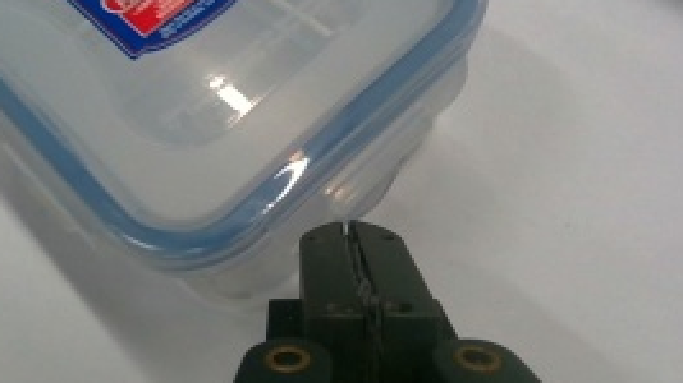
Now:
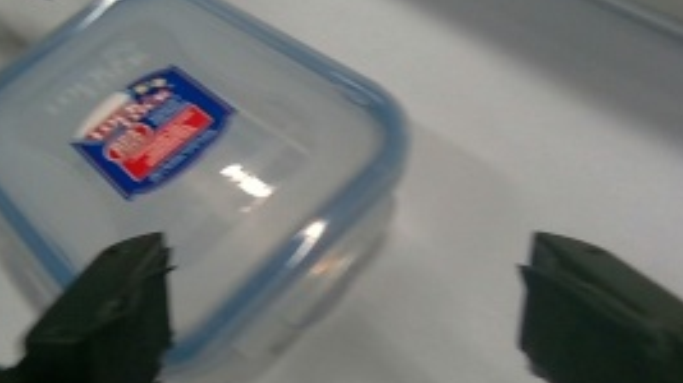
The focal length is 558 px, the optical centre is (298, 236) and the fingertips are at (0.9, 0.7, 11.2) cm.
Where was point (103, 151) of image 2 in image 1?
[100, 1]
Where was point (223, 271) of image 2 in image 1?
[259, 148]
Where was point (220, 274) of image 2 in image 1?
[255, 151]
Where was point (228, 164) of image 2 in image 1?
[258, 20]
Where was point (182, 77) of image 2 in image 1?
out of view
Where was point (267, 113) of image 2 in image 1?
out of view
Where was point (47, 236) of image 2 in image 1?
[31, 103]
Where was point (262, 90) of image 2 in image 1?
out of view
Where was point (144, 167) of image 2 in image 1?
[152, 20]
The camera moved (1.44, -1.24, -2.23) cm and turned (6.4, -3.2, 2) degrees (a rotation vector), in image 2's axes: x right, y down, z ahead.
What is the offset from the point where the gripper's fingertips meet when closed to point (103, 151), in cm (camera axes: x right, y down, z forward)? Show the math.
Same point in image 1: (100, 1)
Lens distortion: small
Without the rotation = (100, 1) rotated by (-6.4, 3.2, -2) degrees = (135, 81)
Disparity in y = 81 − 151 = -70 px
Pixels from centre = 81 − 236 = -155 px
Depth = (focal length × move down − pixels from centre × move ahead) ÷ disparity = (558 × (-1.24) − (-155) × (-2.23)) ÷ (-70) = (-691.92 − 345.65) ÷ (-70) = -1037.57 ÷ (-70) = 14.8 cm
Right of the camera = (x − centre x) × depth ÷ focal length = (103 − 298) × 14.8 ÷ 558 = -5.2 cm
Down from the camera = (y − centre y) × depth ÷ focal length = (151 − 236) × 14.8 ÷ 558 = -2.3 cm
Offset = (right, down, depth) − fingertips = (-5.2, -2.3, 14.8) − (0.9, 0.7, 11.2) = (-6.1, -3.0, 3.6) cm
Is that point where the fingertips would close? no
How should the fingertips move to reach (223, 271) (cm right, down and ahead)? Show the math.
Same point in image 1: (259, 148)
Lens distortion: small
Without the rotation = (259, 148) rotated by (-6.4, 3.2, -2) degrees = (289, 212)
Disparity in x = 289 − 223 = 66 px
Pixels from centre = 289 − 298 = -9 px
Depth = (focal length × move right − pixels from centre × move ahead) ÷ disparity = (558 × 1.44 − (-9) × (-2.23)) ÷ 66 = (803.52 − 20.07) ÷ 66 = 783.45 ÷ 66 = 11.9 cm
Right of the camera = (x − centre x) × depth ÷ focal length = (223 − 298) × 11.9 ÷ 558 = -1.6 cm
Down from the camera = (y − centre y) × depth ÷ focal length = (271 − 236) × 11.9 ÷ 558 = 0.7 cm
Offset = (right, down, depth) − fingertips = (-1.6, 0.7, 11.9) − (0.9, 0.7, 11.2) = (-2.5, 0.0, 0.7) cm
Is that point where the fingertips would close? maybe
